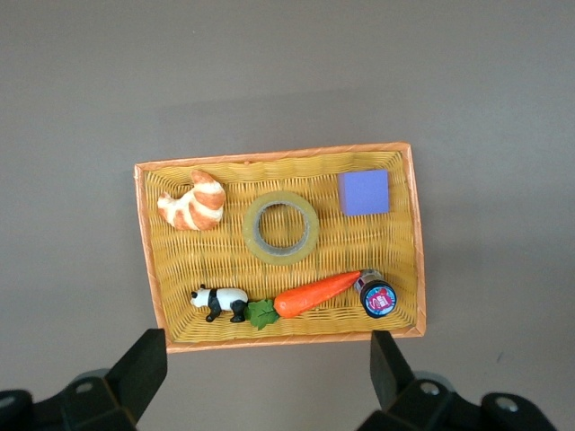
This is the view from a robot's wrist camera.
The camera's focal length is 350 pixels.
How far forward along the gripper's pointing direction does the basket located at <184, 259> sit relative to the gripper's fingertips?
Approximately 0.397 metres
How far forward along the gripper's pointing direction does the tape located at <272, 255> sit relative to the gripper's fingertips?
Approximately 0.355 metres
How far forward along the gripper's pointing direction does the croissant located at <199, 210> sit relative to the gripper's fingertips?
Approximately 0.350 metres
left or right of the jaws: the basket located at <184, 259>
Left
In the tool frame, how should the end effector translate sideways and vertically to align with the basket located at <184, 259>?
0.161 metres left, 0.038 metres down
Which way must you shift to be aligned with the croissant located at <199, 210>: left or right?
Left
